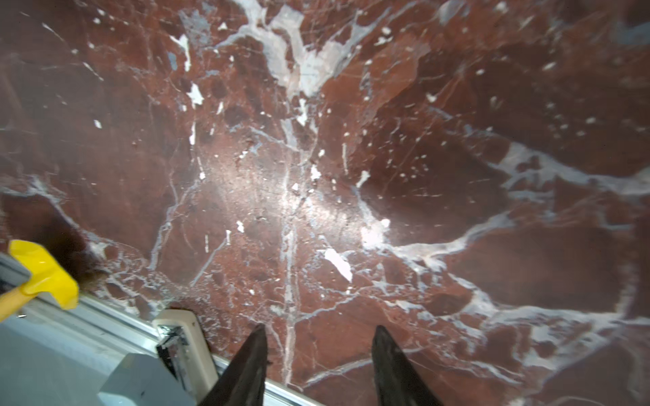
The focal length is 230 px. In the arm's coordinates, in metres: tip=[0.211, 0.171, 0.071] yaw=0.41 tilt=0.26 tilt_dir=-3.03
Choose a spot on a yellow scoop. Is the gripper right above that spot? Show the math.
Yellow scoop: at (50, 279)
Going straight down, the gripper lands at: (337, 247)
Offset right in the image ≈ -0.267 m
Offset up in the image ≈ -0.060 m
Image right, in the arm's axes = (cos(yaw), sin(yaw)) = (cos(0.41), sin(0.41)) = (0.917, 0.399)
Image up, in the arm's axes = (-sin(yaw), cos(yaw)) = (-0.399, 0.917)
Move = offset right × image right + offset up × image up = -0.267 × (0.917, 0.399) + (-0.060) × (-0.399, 0.917) = (-0.221, -0.162) m
Target = tip + move = (0.211, 0.171) + (-0.221, -0.162) = (-0.010, 0.009) m
Length of the move = √((-0.221)² + (-0.162)²) = 0.274 m
Lined up (within 0.02 m)? 0.274 ≥ 0.02, so no
